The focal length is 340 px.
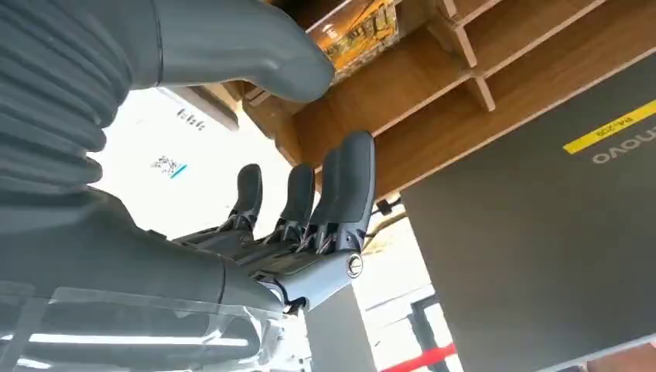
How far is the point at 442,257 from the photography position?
27.9 centimetres

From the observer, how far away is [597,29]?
168 mm

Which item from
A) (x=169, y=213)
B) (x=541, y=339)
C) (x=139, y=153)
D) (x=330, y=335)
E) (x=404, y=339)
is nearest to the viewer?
(x=541, y=339)

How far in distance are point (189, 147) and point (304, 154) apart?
125 millimetres

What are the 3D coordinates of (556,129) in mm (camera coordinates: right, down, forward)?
(204, -53, 297)

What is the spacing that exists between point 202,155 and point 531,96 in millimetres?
238

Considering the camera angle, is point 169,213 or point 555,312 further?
point 169,213

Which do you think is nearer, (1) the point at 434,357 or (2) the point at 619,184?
(2) the point at 619,184

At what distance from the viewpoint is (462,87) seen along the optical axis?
0.638 ft

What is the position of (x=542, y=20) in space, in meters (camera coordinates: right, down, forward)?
(0.100, -0.078, 0.154)

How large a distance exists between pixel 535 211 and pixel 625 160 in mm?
71

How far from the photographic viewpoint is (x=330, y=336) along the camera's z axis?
1084 millimetres

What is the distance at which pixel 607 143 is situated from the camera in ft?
0.850

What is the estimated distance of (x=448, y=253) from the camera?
10.96 inches

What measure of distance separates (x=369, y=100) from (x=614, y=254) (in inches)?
7.15

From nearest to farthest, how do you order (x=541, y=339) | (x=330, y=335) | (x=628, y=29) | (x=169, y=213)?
(x=628, y=29) < (x=541, y=339) < (x=169, y=213) < (x=330, y=335)

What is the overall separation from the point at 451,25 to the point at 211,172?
257 millimetres

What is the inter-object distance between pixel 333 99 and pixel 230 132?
0.347ft

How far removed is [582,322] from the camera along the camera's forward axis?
194 mm

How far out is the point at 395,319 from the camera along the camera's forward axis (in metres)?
3.235

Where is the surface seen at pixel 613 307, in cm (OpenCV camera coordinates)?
(16.3, 6.8, 19.0)

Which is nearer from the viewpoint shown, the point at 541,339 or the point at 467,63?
the point at 467,63

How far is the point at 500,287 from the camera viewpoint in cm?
23.5
